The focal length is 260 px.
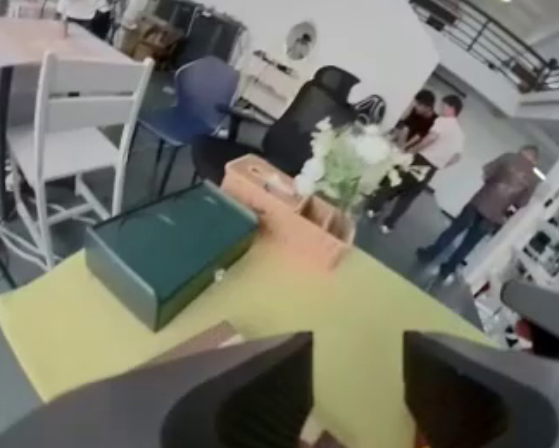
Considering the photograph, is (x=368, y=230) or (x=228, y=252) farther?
(x=368, y=230)

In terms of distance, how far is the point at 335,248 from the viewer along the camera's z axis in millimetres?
539

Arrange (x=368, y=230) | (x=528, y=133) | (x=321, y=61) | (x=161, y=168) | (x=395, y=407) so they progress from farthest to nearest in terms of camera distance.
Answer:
(x=528, y=133) > (x=321, y=61) > (x=368, y=230) > (x=161, y=168) > (x=395, y=407)

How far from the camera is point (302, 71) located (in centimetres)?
319.0

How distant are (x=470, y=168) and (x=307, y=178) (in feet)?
20.171

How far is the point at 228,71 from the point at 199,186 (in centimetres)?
133.0

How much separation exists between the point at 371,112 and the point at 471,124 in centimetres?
352.0

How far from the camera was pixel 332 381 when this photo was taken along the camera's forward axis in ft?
1.226

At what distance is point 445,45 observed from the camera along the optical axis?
3334 millimetres

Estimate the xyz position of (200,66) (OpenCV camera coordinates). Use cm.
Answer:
(-53.7, -97.2, 151.3)

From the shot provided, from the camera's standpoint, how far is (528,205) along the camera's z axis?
197.0 cm

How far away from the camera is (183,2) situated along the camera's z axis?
9.391 ft

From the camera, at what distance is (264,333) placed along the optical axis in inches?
15.88

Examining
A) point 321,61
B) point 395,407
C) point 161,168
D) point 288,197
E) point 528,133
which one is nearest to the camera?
point 395,407

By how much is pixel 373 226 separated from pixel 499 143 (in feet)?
14.586

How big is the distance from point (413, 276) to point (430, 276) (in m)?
0.299

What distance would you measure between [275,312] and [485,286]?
3.206 m

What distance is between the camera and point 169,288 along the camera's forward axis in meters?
0.312

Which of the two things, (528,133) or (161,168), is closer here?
(161,168)

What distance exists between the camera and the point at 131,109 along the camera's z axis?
2.865 feet

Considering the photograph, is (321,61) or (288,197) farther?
(321,61)

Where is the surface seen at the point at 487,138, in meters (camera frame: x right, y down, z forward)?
(4.489, -1.903, 4.324)

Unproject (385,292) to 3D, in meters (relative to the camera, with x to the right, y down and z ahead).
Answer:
(0.259, 0.177, 0.605)
